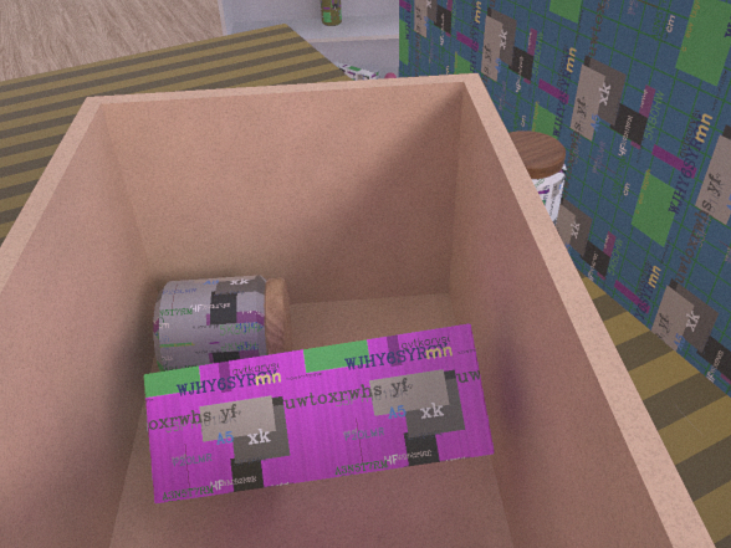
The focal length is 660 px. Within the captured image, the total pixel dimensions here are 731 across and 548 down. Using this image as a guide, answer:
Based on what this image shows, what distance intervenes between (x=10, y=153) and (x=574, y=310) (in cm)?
82.5

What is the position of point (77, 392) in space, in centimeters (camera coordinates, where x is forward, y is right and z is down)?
(41.3, -18.1, 7.4)

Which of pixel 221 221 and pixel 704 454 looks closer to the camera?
pixel 704 454

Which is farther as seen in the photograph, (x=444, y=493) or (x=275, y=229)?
(x=275, y=229)

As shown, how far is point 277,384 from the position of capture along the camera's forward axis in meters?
0.391

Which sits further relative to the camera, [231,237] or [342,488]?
[231,237]

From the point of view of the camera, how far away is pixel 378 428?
15.12 inches

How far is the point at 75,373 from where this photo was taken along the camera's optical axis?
1.349 ft

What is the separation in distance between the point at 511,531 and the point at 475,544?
0.085 ft

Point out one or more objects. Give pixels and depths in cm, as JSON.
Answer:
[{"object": "jar", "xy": [220, 321], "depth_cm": 50.4}, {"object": "box", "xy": [316, 414], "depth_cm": 38.7}]

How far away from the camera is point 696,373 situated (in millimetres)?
559

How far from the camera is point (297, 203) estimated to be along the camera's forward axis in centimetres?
55.5

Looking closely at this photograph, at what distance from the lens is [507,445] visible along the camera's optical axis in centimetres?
44.2

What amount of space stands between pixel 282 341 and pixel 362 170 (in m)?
0.153

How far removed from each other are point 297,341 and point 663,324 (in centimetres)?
59.0

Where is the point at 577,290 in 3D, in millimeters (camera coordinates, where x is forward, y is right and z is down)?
(316, 101, 8)

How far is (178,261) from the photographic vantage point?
58.6cm

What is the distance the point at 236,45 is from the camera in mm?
1137
